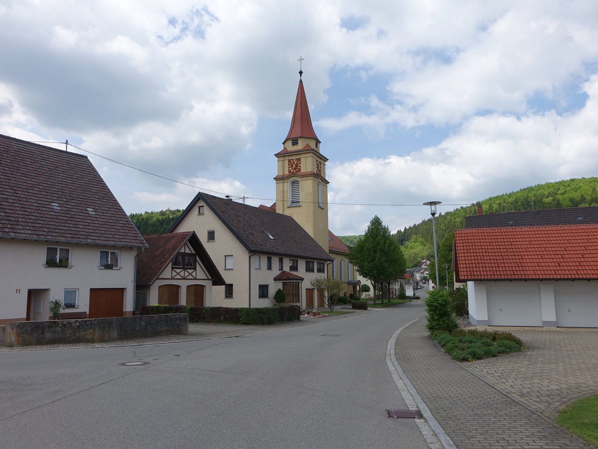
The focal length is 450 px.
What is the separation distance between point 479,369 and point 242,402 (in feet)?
21.4

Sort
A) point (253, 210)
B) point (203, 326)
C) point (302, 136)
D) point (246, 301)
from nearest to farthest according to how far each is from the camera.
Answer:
1. point (203, 326)
2. point (246, 301)
3. point (253, 210)
4. point (302, 136)

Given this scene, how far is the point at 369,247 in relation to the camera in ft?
179

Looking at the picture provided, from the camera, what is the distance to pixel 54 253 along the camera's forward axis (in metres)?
21.4

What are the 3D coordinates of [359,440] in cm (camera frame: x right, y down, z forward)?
(78, 281, 581)

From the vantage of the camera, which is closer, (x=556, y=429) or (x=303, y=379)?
(x=556, y=429)

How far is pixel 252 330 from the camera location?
22.7 m

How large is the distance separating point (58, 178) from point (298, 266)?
22.4 m

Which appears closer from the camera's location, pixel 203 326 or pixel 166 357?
pixel 166 357

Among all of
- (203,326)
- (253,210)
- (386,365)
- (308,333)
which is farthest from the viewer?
(253,210)

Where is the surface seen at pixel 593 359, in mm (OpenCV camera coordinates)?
(7927, 3625, 12000)

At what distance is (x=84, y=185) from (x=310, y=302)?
921 inches

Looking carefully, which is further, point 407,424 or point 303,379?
point 303,379

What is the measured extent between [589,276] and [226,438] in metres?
19.8

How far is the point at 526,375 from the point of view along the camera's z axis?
1002 centimetres

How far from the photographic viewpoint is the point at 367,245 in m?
54.8

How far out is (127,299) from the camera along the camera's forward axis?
24.8 meters

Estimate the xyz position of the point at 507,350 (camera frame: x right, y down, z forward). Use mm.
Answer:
(6131, 3708, 13148)

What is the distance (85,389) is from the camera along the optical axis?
8.45 metres

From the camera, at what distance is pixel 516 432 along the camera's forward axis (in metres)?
6.14

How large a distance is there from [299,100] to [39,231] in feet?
138

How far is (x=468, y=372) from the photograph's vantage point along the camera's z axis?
1072cm

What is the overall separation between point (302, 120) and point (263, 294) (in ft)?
89.5
